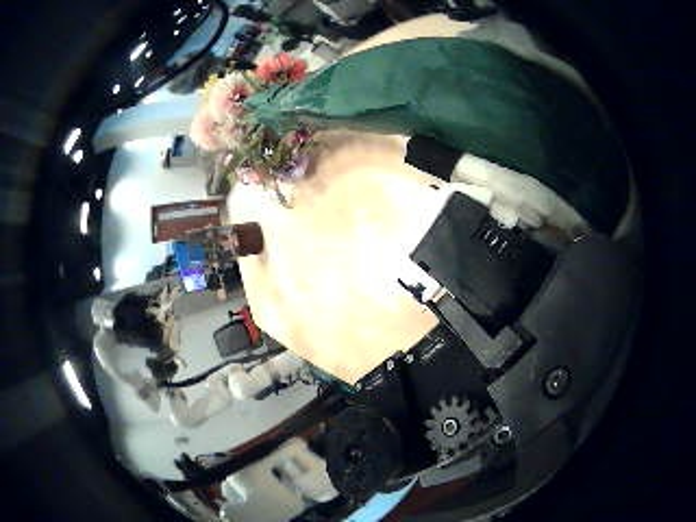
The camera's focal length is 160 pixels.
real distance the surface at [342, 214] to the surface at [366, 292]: 13.9 cm
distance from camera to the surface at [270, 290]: 56.0 cm
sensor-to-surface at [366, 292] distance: 27.3 cm
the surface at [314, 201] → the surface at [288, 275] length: 22.6 cm
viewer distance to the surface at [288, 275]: 44.4 cm
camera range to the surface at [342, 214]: 27.6 cm
